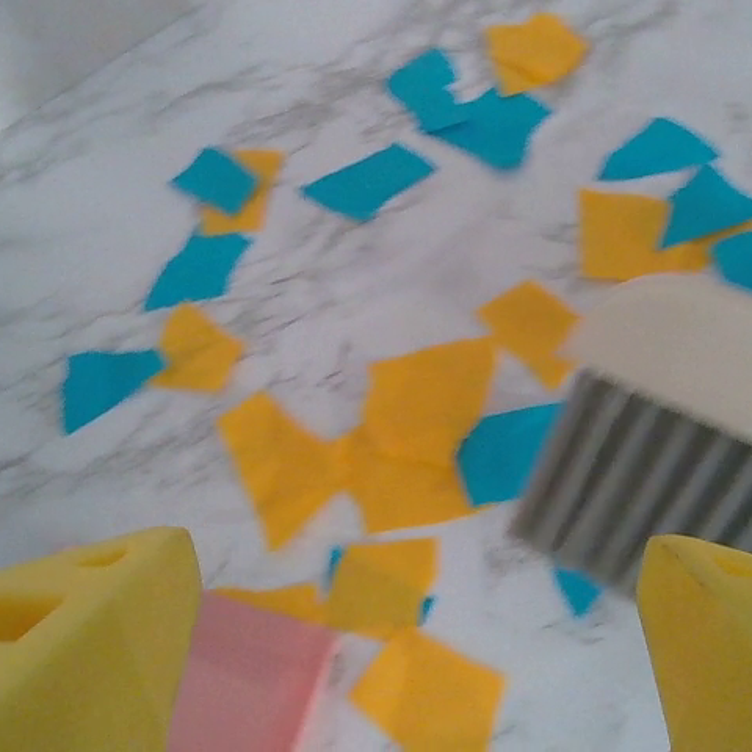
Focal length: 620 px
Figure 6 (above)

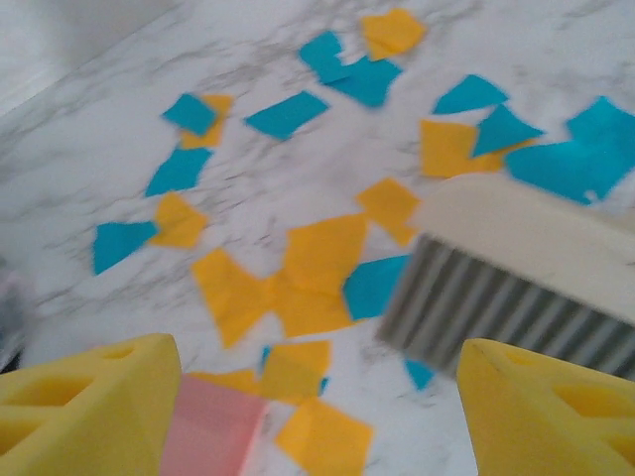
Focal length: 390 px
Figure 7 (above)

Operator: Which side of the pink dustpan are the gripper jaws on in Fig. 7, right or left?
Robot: Right
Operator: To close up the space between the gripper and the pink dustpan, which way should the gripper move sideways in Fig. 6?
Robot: Left
